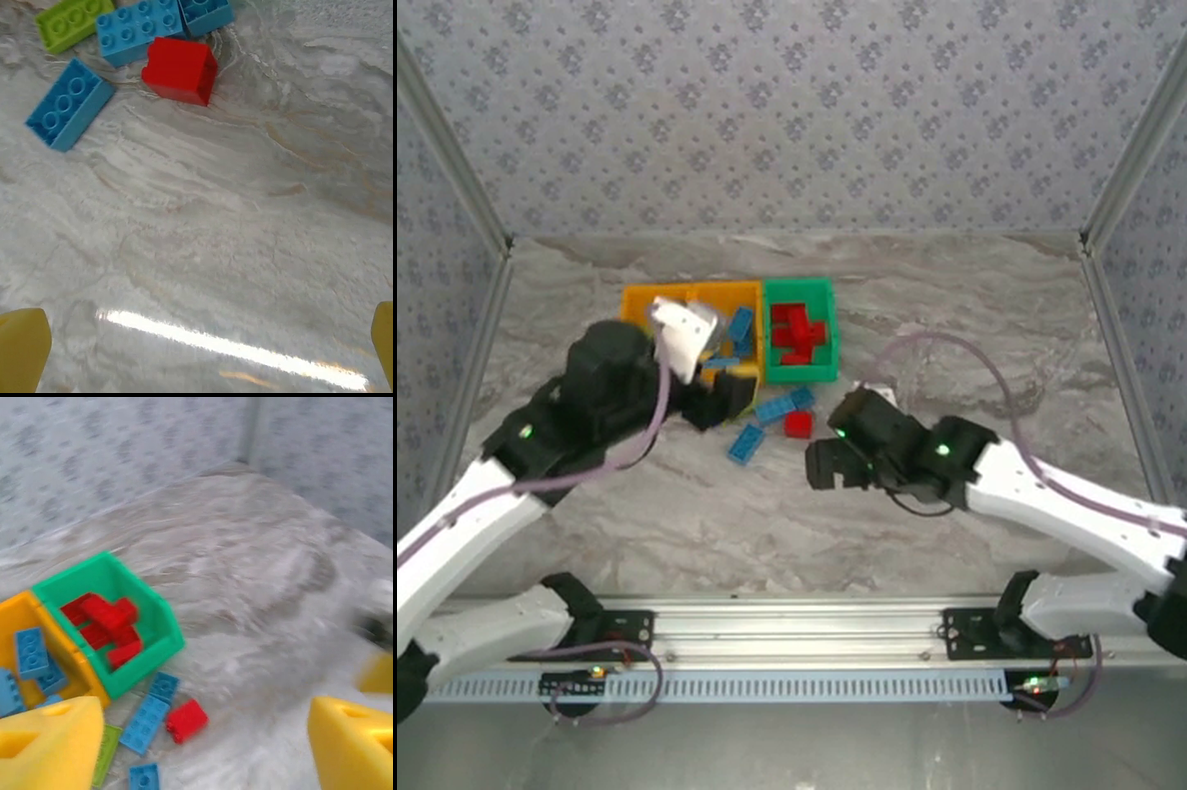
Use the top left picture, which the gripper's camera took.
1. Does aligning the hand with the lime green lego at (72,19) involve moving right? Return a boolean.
False
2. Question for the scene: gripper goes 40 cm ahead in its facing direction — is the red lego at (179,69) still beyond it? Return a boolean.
False
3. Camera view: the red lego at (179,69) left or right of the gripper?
For alignment with the red lego at (179,69), the direction of travel is left.
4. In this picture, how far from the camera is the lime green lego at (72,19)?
Measured from the camera, the lime green lego at (72,19) is 26.1 cm away.
